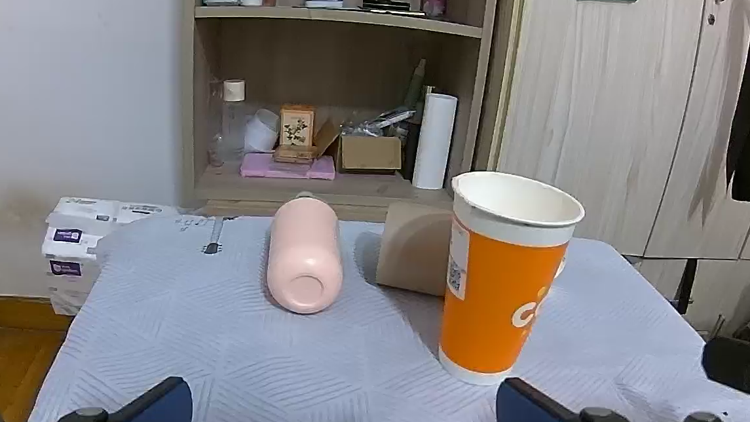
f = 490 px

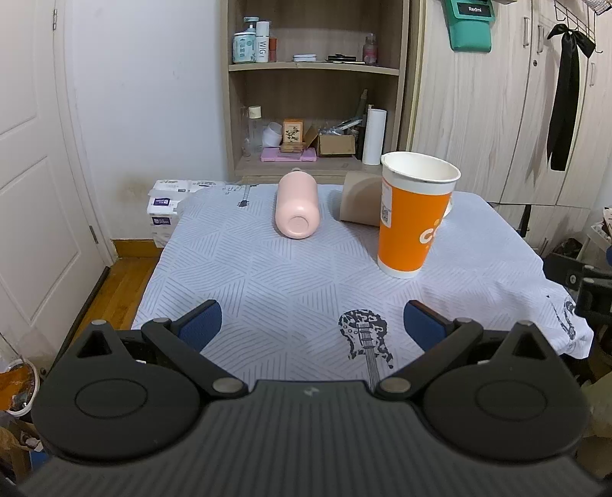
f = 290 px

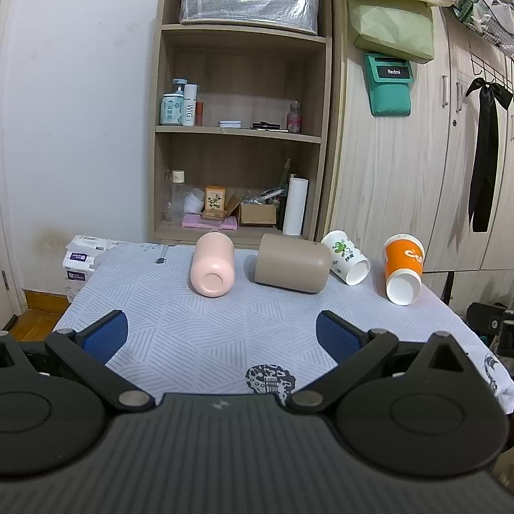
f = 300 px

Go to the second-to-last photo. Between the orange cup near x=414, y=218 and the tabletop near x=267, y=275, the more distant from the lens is the tabletop.
